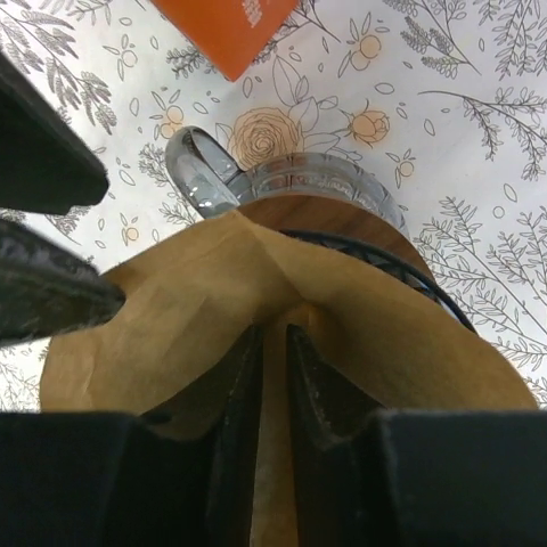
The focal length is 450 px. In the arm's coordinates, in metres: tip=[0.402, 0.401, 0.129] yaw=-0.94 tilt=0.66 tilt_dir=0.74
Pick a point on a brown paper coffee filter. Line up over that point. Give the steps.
Brown paper coffee filter: at (228, 274)
Where the gripper would land: (271, 336)
Offset right in the picture: about -0.004 m
Offset up in the picture: about 0.032 m
Picture right, in the arm's axes = (cos(yaw), sin(yaw)) = (cos(-0.94), sin(-0.94)) = (0.590, -0.808)
Picture up, in the arm's axes = (-sin(yaw), cos(yaw)) = (0.808, 0.590)
Move = offset right * picture right + offset up * picture up = -0.004 * (0.590, -0.808) + 0.032 * (0.808, 0.590) = (0.023, 0.022) m
Target = tip + move = (0.402, 0.401) + (0.023, 0.022) = (0.425, 0.423) m
Length of the move = sqrt(0.023^2 + 0.022^2) = 0.032 m
Lined up before the move (within 0.02 m)? 0.032 >= 0.02, so no
